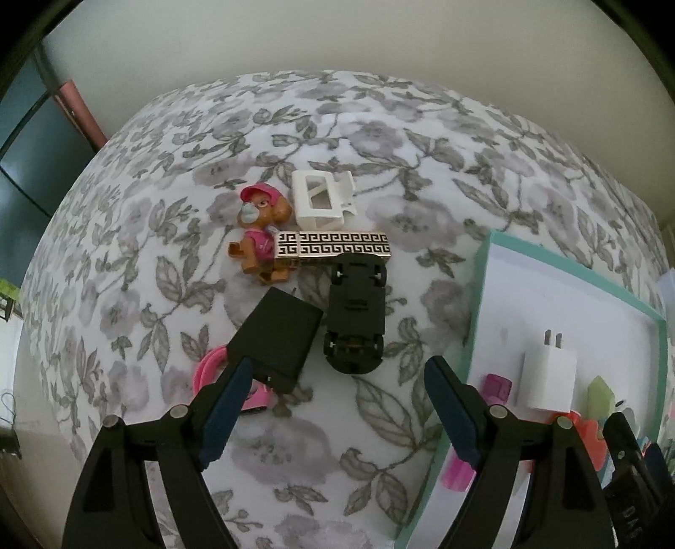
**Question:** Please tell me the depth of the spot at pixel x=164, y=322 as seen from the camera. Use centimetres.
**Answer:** 18.8 cm

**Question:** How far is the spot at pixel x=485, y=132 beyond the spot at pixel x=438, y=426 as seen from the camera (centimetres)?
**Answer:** 9.6 cm

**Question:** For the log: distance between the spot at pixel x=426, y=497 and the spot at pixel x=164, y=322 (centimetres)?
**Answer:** 23.4 cm

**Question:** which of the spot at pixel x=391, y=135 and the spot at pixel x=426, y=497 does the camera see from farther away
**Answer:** The spot at pixel x=391, y=135

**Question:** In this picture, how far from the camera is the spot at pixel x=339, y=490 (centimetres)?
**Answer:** 13.3 cm

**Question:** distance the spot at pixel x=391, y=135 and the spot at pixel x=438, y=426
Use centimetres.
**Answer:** 27.4 cm

